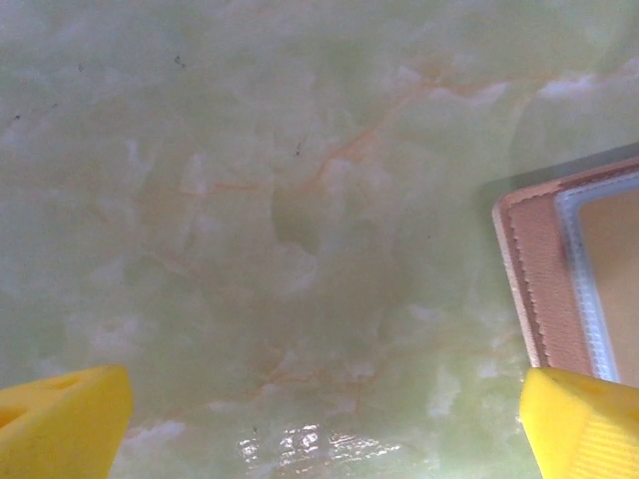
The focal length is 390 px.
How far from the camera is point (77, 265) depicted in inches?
4.47

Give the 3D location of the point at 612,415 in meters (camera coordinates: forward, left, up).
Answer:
(0.067, -0.051, -0.030)

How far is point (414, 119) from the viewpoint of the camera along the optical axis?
0.110 m

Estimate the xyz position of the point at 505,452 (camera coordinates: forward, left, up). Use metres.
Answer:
(0.111, -0.053, -0.061)

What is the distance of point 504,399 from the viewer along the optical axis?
0.362 feet

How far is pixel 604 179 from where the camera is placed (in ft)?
0.355

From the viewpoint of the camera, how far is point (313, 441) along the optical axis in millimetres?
112

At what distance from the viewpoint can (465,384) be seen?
0.363ft

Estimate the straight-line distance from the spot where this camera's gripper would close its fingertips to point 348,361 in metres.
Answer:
0.019

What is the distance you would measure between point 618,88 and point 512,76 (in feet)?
0.096

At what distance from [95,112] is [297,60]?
6.0 cm

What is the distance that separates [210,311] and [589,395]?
9.2 cm

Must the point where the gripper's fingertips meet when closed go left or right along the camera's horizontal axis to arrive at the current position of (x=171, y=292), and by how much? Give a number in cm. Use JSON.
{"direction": "left", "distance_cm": 4.4}

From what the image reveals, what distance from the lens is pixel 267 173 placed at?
0.366ft

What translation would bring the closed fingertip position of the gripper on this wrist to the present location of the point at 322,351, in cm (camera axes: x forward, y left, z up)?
(1.7, 0.0, -0.2)

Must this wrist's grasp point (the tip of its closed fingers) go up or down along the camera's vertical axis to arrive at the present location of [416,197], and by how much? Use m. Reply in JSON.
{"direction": "up", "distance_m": 0.042}

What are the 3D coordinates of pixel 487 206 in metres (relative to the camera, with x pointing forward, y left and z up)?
(0.110, -0.047, 0.009)

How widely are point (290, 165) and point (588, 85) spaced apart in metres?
0.086

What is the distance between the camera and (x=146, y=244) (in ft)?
0.370

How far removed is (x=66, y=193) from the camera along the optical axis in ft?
0.372

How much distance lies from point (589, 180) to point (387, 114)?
59 mm
